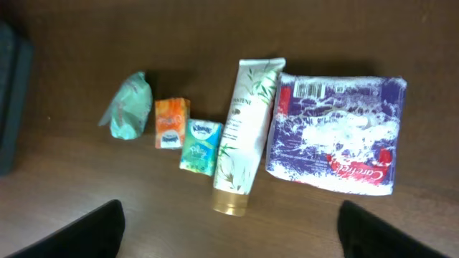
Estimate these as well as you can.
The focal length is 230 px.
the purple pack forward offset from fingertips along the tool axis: 145 mm
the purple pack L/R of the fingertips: Right
